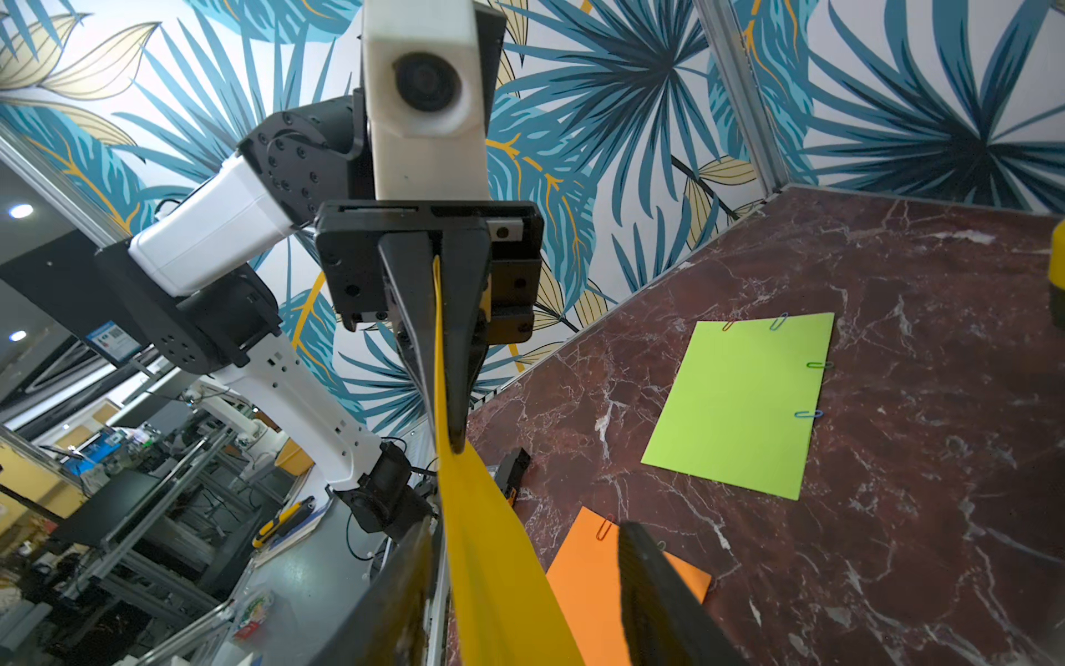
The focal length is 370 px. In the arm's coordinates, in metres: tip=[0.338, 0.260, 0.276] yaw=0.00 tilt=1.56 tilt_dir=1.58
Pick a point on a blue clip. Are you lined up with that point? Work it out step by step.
Blue clip: at (807, 414)
Spot straight below the gripper: below the image
Gap right in the image ~ 0.152 m
Gap up in the image ~ 0.215 m
Image right, in the arm's axes = (cos(yaw), sin(yaw)) = (cos(0.00), sin(0.00)) = (1.000, 0.000)
Image up, in the arm's axes = (-sin(yaw), cos(yaw)) = (0.000, 1.000)
Move = gap right * image right + gap up * image up = 0.152 * (1.000, 0.000) + 0.215 * (0.000, 1.000) = (0.152, 0.215) m
Target = tip + move = (0.338, 0.260) + (0.152, 0.215) = (0.490, 0.475) m
Length of the move = sqrt(0.152**2 + 0.215**2) = 0.263 m
Lined up (within 0.02 m)? 0.263 >= 0.02, so no
